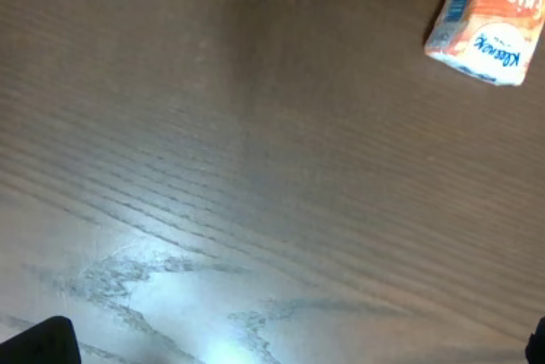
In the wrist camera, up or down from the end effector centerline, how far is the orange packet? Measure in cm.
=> Go 2.9 centimetres up.
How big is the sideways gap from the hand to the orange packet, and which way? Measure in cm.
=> It comes to 10.0 centimetres to the right.
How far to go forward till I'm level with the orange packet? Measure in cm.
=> Looks like 18.8 centimetres.
